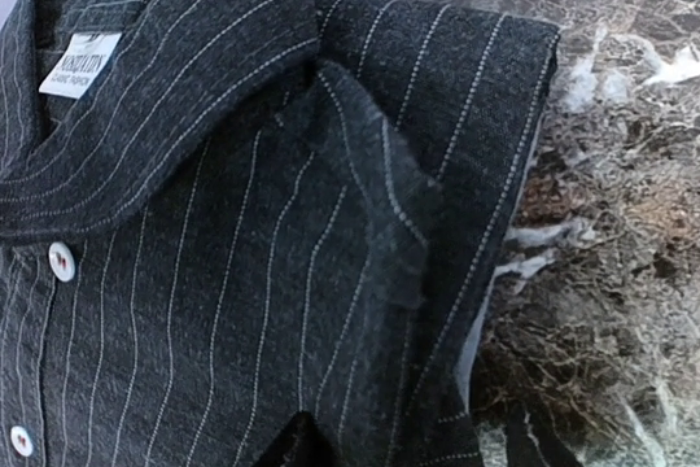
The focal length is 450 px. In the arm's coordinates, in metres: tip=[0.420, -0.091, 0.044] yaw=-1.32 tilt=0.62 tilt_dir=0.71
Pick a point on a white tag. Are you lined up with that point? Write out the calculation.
White tag: at (87, 55)
Spot straight below the gripper: (414, 429)
Offset right in the image ≈ -0.099 m
Offset up in the image ≈ 0.102 m
Image right, in the arm's axes = (cos(yaw), sin(yaw)) = (cos(-1.32), sin(-1.32)) = (0.248, -0.969)
Image up, in the arm's axes = (-sin(yaw), cos(yaw)) = (0.969, 0.248)
Move = offset right · image right + offset up · image up = -0.099 · (0.248, -0.969) + 0.102 · (0.969, 0.248) = (0.074, 0.121) m
New position = tip + move = (0.420, -0.091) + (0.074, 0.121) = (0.494, 0.030) m
Length of the move = √(0.074² + 0.121²) = 0.142 m
Lined up (within 0.02 m)? 0.142 ≥ 0.02, so no
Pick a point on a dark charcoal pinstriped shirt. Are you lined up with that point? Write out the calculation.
Dark charcoal pinstriped shirt: at (278, 191)
Spot straight below the gripper: (414, 429)
Offset right in the image ≈ -0.028 m
Offset up in the image ≈ 0.056 m
Image right, in the arm's axes = (cos(yaw), sin(yaw)) = (cos(-1.32), sin(-1.32)) = (0.248, -0.969)
Image up, in the arm's axes = (-sin(yaw), cos(yaw)) = (0.969, 0.248)
Move = offset right · image right + offset up · image up = -0.028 · (0.248, -0.969) + 0.056 · (0.969, 0.248) = (0.047, 0.041) m
New position = tip + move = (0.420, -0.091) + (0.047, 0.041) = (0.467, -0.050) m
Length of the move = √(0.047² + 0.041²) = 0.062 m
Lined up (within 0.02 m)? 0.062 ≥ 0.02, so no
